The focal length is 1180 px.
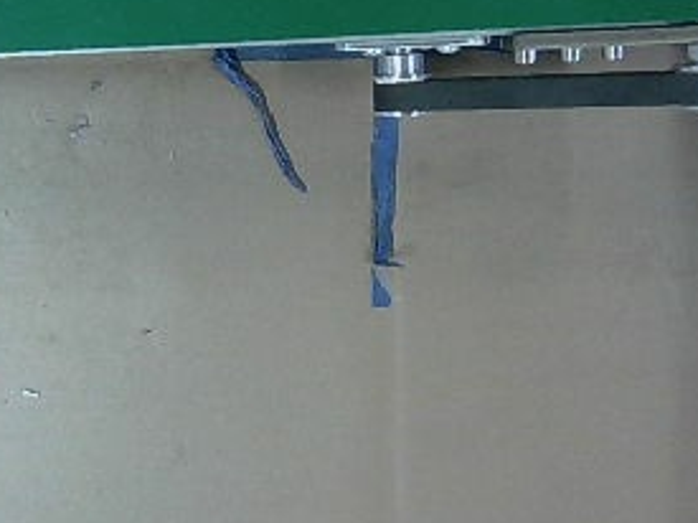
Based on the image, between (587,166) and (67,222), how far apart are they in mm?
201

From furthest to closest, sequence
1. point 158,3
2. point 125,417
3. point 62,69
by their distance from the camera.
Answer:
point 125,417, point 62,69, point 158,3

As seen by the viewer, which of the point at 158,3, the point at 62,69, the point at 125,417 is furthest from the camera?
the point at 125,417

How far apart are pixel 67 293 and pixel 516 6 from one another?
205 millimetres

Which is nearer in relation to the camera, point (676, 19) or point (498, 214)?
point (676, 19)

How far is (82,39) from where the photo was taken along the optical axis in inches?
14.49

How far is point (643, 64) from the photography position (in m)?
0.390

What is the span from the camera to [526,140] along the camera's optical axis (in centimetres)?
45.5

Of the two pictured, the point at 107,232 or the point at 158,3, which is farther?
the point at 107,232

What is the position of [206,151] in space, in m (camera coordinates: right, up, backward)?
(-0.054, 0.042, -0.448)

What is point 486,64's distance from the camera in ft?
1.305

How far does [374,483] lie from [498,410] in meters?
0.057

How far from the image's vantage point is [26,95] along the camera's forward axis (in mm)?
439

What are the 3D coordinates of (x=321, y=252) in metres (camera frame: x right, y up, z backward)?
(-0.011, 0.003, -0.459)

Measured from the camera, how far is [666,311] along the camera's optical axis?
0.472 m

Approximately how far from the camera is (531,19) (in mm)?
374

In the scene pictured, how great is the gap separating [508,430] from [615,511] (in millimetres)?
54

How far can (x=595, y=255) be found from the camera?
1.527ft

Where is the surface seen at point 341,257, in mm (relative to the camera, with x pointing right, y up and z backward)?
(-3, 2, -460)

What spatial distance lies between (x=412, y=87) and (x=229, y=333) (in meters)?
0.126

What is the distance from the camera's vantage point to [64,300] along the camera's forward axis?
456 millimetres

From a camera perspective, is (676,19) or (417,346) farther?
(417,346)

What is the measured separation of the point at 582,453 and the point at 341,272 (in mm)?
120
